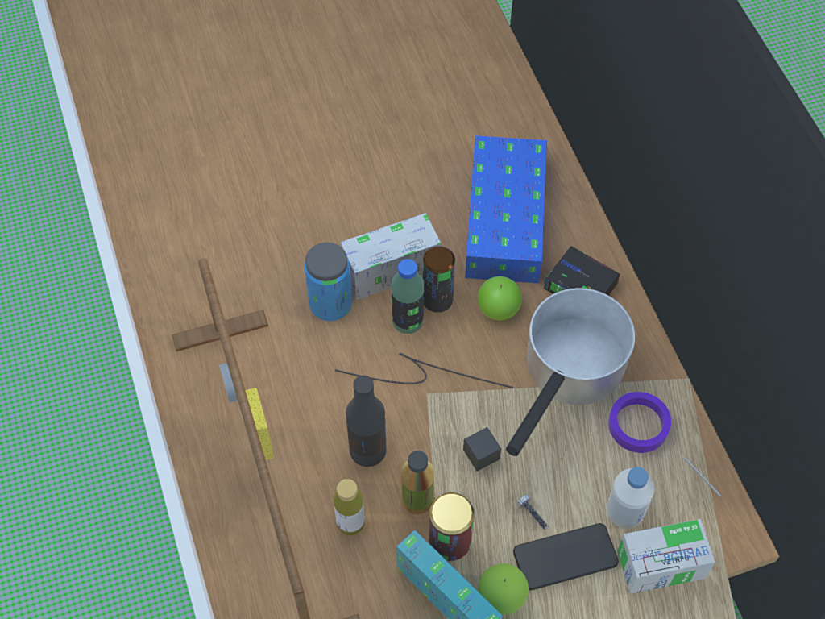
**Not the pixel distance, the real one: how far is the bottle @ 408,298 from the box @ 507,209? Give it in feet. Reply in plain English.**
About 0.9 ft.

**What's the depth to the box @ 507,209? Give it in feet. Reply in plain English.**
7.4 ft, roughly.

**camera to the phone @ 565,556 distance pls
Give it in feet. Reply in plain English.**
Depth: 6.6 ft.

